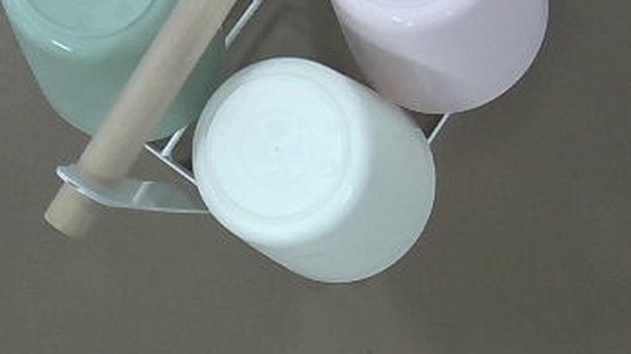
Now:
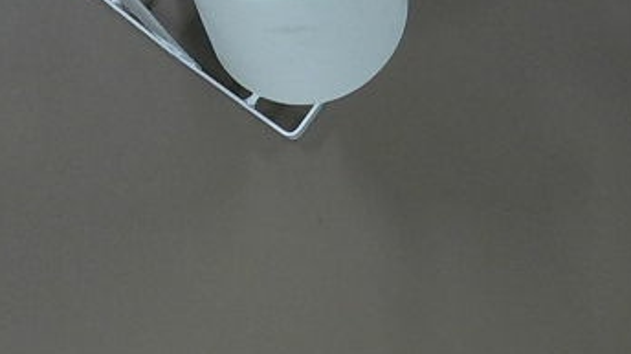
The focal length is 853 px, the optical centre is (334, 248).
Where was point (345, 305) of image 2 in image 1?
out of view
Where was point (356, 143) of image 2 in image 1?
[401, 277]
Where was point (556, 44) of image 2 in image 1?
[597, 170]
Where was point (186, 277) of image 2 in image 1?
out of view
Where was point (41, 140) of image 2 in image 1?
[103, 286]
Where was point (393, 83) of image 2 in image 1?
[434, 216]
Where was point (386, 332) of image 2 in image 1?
out of view
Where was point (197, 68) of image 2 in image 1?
hidden
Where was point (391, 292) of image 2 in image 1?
out of view
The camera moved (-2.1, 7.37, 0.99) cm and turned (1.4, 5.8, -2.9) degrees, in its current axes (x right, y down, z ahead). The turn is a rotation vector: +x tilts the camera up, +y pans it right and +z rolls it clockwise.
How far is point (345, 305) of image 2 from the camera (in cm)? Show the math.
In image 1: out of view, so can't triangulate
Depth by eye: about 40.0 cm
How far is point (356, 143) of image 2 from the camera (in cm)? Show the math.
In image 1: (401, 277)
Lens distortion: small
Corrected for the turn = (401, 277) rotated by (-1.4, -5.8, 2.9) degrees = (312, 299)
Disparity in y = 299 - 143 = 156 px
Pixels from centre = 299 - 248 = 51 px
Depth = (focal length * move down - pixels from centre * move ahead) / disparity = (853 * 7.37 - 51 * 0.99) / 156 = (6286.61 - 50.49) / 156 = 6236.12 / 156 = 40.0 cm
